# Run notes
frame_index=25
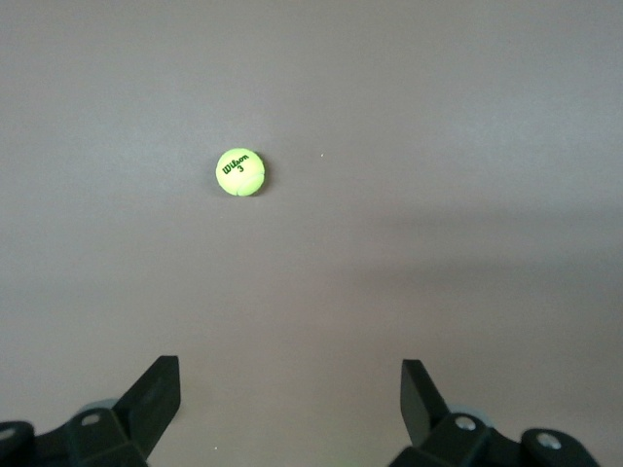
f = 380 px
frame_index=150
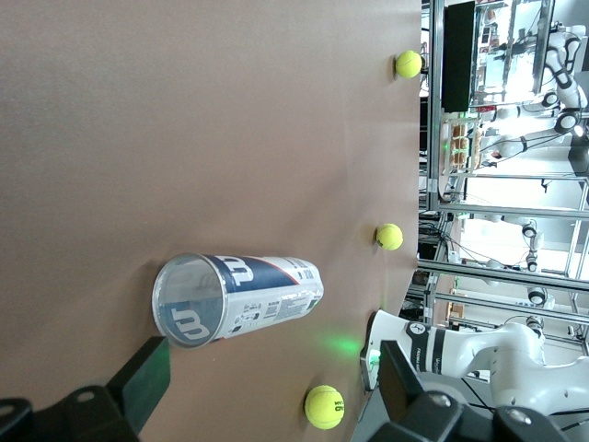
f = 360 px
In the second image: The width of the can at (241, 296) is 7 cm.
